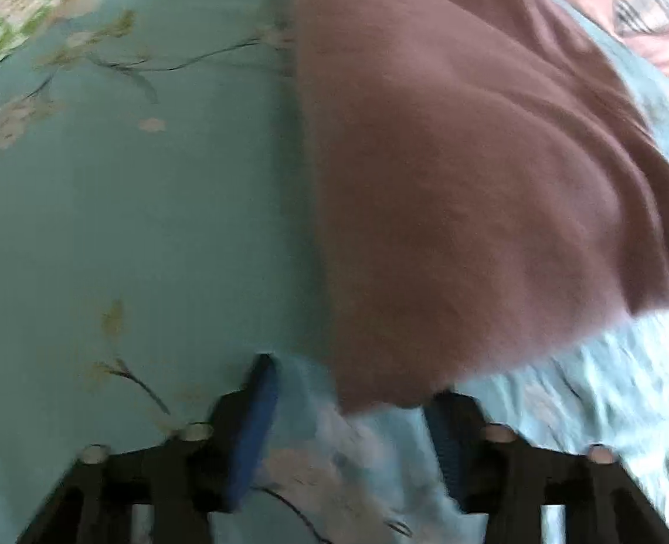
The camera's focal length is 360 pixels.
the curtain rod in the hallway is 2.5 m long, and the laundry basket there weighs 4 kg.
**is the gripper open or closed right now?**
the gripper is open, with a wide gap between its two fingers.

**Distance, the small mauve-pink knitted garment located at [461, 158] to the turquoise floral bedsheet located at [119, 240]? Give it in inches. Tell me briefly.**
I get 5.1 inches.

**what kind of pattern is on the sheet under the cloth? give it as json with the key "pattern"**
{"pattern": "floral"}

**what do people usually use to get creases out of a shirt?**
an iron or a steamer

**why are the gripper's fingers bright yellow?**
they're not yellow, they're mostly black

**Looking at this photo, what's the depth of the surface at [162, 483]? Give it in inches. Tell me briefly.**
2.4 inches or so.

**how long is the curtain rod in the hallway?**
the curtain rod in the hallway is 2.5 m long.

**What depth would a depth sensor at the camera report for the turquoise floral bedsheet located at [119, 240]? Give it in inches. Tell me briefly.**
5.0 inches or so.

